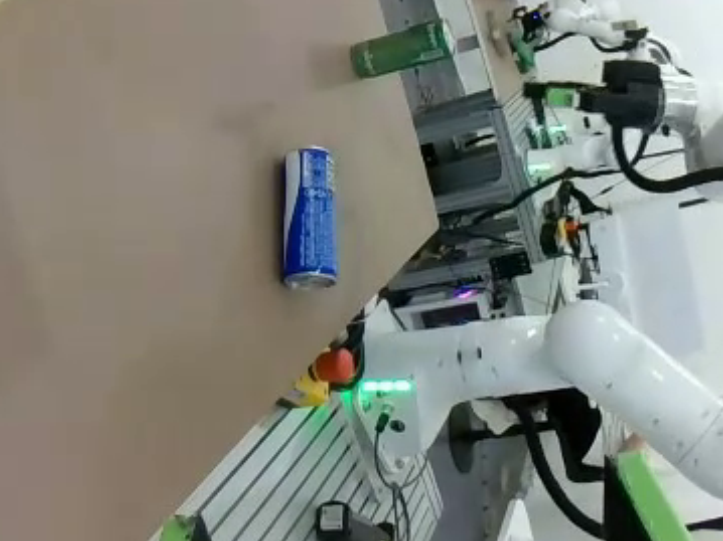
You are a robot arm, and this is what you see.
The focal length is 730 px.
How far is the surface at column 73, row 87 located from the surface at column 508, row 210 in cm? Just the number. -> 230.2
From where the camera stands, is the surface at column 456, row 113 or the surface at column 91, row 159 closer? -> surface at column 91, row 159
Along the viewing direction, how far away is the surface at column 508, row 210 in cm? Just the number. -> 265.4
